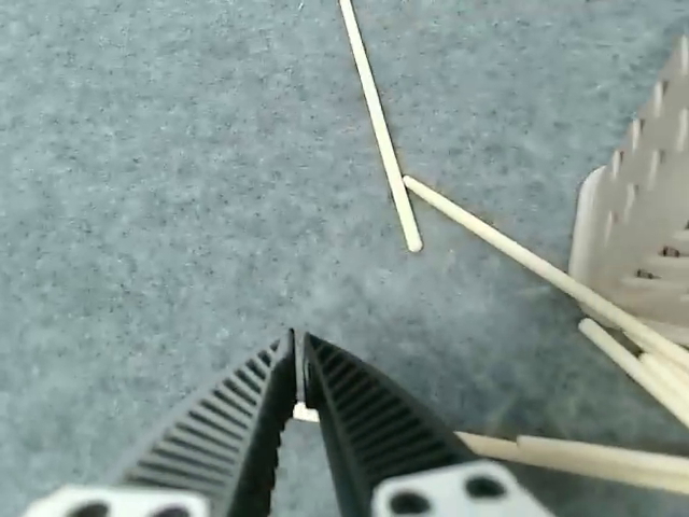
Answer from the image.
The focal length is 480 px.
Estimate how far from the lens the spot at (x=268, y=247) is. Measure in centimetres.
19.6 centimetres.
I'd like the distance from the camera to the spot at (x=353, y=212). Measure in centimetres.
19.9 centimetres.
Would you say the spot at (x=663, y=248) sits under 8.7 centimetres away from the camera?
Nope.
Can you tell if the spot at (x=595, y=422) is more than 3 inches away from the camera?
Yep.
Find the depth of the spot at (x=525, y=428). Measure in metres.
0.158 metres.
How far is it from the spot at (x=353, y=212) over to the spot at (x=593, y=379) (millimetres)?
105 millimetres.
